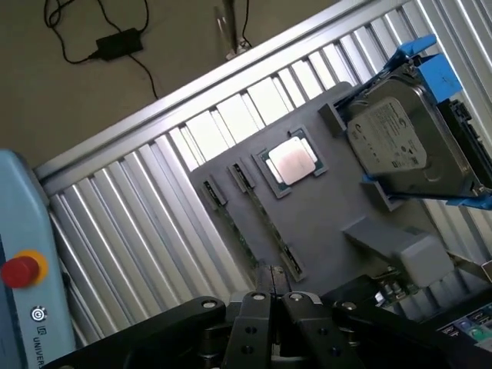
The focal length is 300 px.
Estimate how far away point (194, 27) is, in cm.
115.8
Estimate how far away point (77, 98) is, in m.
1.173
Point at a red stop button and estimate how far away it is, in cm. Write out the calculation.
Location: (19, 272)
Edge pixels: (19, 257), (19, 287)
Size in pixels = 287 - 257 = 30 px
Real size ~ 2.9 cm
Depth = focal length * real size / size in pixels = 300 * 2.9 / 30 = 29.0 cm
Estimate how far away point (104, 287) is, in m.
0.347
